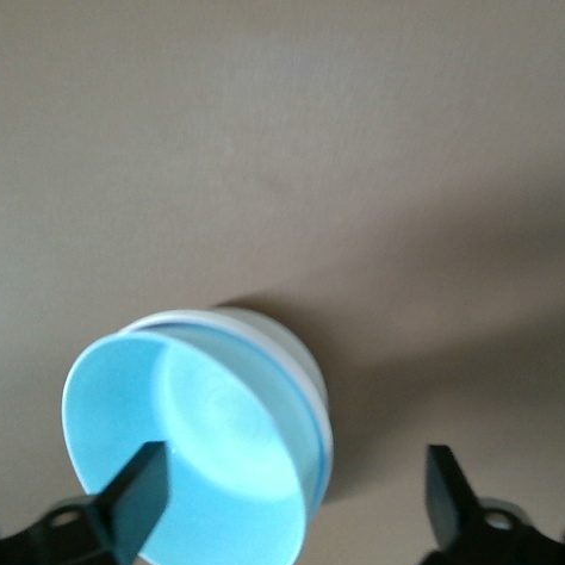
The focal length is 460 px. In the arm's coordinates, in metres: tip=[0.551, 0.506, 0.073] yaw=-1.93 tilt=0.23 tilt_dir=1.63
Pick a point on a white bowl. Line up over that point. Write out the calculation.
White bowl: pixel (298, 353)
Spot straight below the gripper: (340, 373)
Error right in the picture ≈ -0.018 m
Error up in the picture ≈ 0.015 m
Picture right, in the arm's axes = (cos(yaw), sin(yaw)) = (cos(-1.93), sin(-1.93)) = (-0.352, -0.936)
Picture up, in the arm's axes = (-sin(yaw), cos(yaw)) = (0.936, -0.352)
Move = error right × picture right + error up × picture up = -0.018 × (-0.352, -0.936) + 0.015 × (0.936, -0.352) = (0.020, 0.012) m
Goal = tip + move = (0.551, 0.506) + (0.020, 0.012) = (0.571, 0.518) m
Distance to move = √(0.020² + 0.012²) = 0.023 m
Lined up to begin with (within 0.02 m)? 0.023 ≥ 0.02, so no
